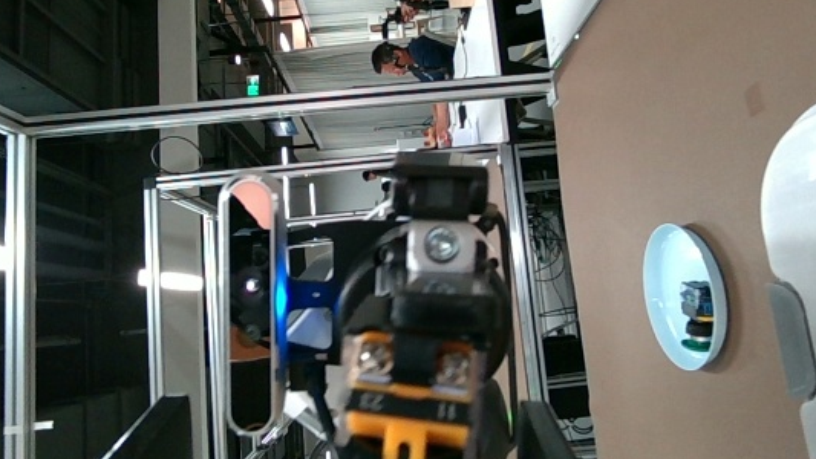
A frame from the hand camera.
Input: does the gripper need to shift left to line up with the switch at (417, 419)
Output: No.
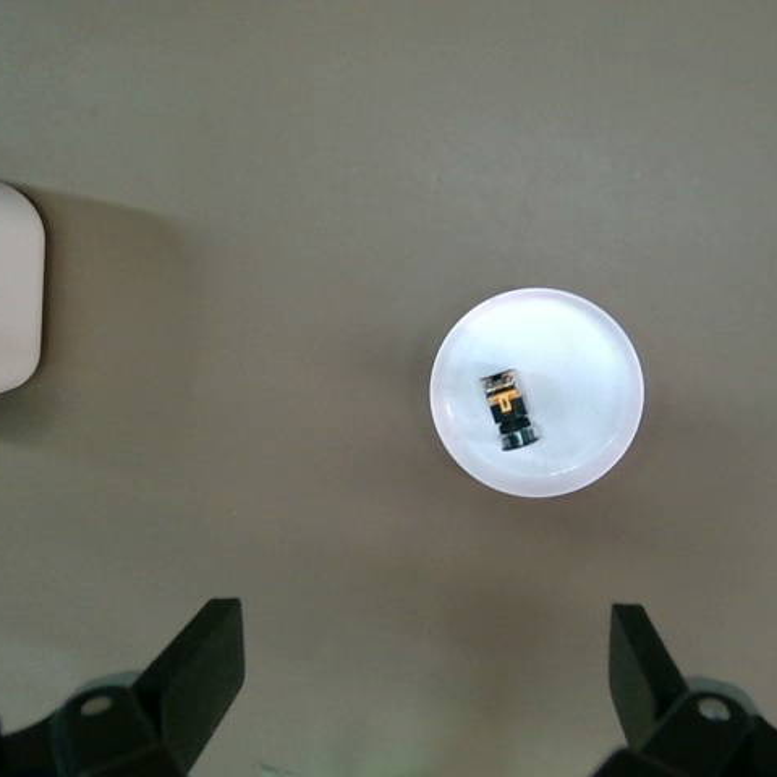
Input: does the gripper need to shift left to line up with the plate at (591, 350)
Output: No.
